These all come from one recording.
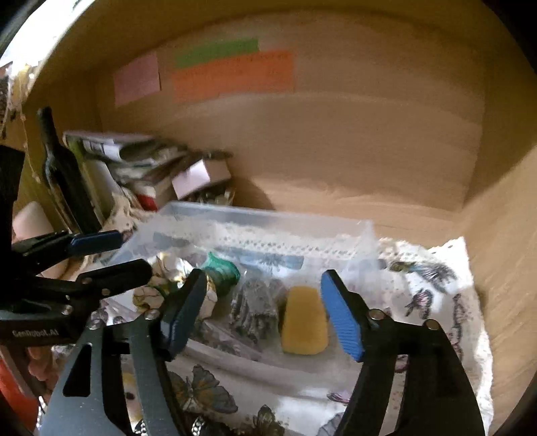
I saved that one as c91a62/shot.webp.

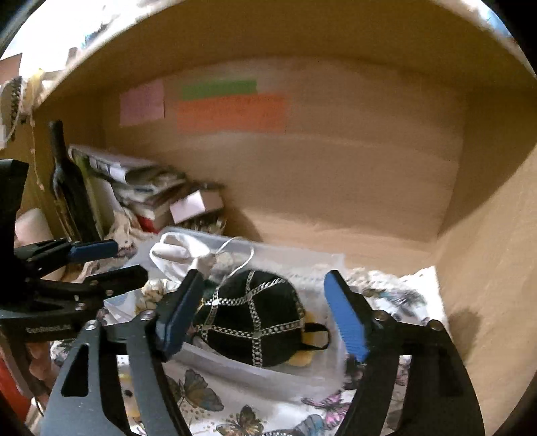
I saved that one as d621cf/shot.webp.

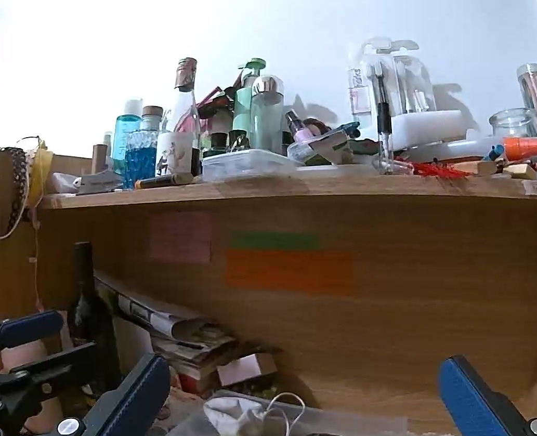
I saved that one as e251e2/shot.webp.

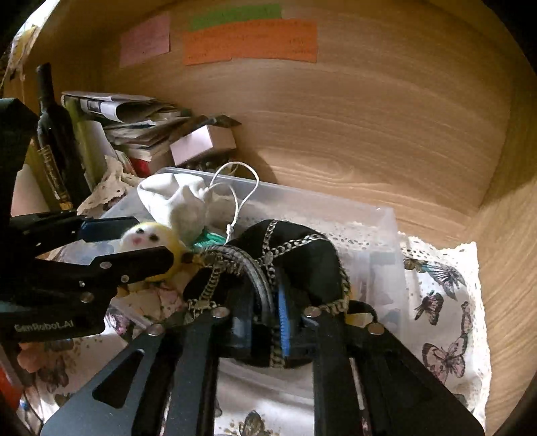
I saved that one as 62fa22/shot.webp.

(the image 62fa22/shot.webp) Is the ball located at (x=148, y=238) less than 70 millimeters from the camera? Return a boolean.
False
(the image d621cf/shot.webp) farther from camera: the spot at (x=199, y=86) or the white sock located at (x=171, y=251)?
The spot at (x=199, y=86) is deeper.
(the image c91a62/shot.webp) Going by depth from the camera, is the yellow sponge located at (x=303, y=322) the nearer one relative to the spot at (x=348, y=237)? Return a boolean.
True
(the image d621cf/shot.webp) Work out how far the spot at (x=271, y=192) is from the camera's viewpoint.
It's about 377 millimeters away.
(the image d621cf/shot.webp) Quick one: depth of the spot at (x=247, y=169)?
364 millimeters from the camera.
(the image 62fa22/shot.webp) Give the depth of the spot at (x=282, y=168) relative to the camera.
I'd estimate 334 millimeters.
